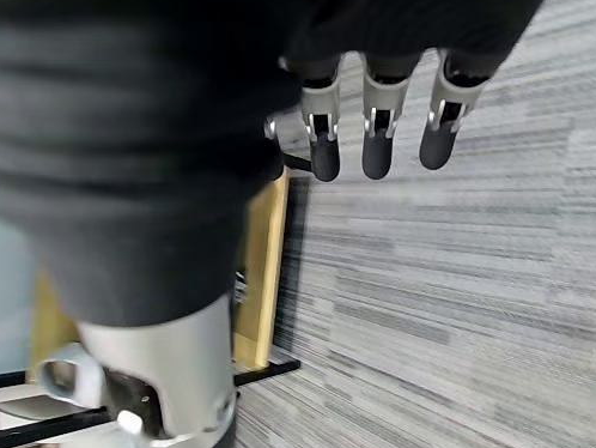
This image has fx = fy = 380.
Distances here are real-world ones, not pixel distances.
The spot at pixel (79, 56) to the spot at pixel (399, 262), how far? Roughly is fine. -> 760 millimetres.
What's the camera's distance to the spot at pixel (326, 231)? Roughly is fine. -> 920 millimetres.
how far the spot at pixel (206, 120) from the spot at pixel (326, 231)
Roughly is fine. -> 869 millimetres.
Depth estimate for the spot at pixel (206, 120), please. Roughly is fine. -> 55 millimetres.
What's the 3D distance the spot at pixel (210, 430) to the spot at pixel (393, 20)? Roughly is fine. -> 89 millimetres.
